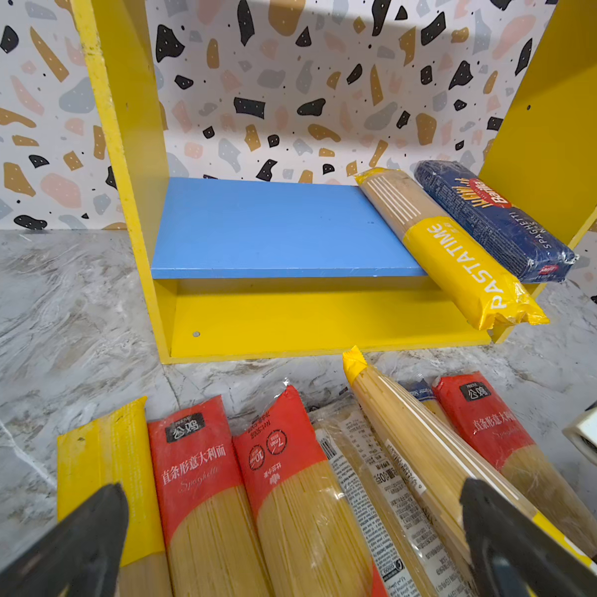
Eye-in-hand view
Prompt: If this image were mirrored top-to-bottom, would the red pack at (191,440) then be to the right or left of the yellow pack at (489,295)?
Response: Left

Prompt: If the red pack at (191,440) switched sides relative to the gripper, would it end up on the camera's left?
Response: No

